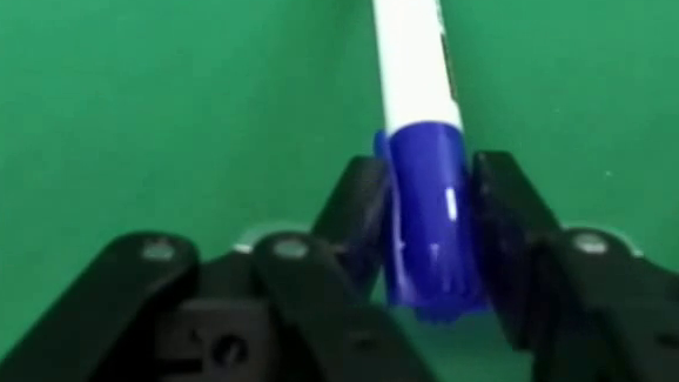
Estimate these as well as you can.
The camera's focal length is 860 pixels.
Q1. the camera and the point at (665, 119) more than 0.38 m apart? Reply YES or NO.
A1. NO

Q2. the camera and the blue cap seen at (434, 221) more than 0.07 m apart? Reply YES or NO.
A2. YES

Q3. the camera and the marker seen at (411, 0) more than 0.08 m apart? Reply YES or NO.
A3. YES

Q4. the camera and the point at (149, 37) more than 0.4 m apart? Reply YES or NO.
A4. NO

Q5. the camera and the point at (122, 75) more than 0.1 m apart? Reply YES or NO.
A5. YES

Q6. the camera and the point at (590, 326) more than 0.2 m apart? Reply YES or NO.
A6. NO

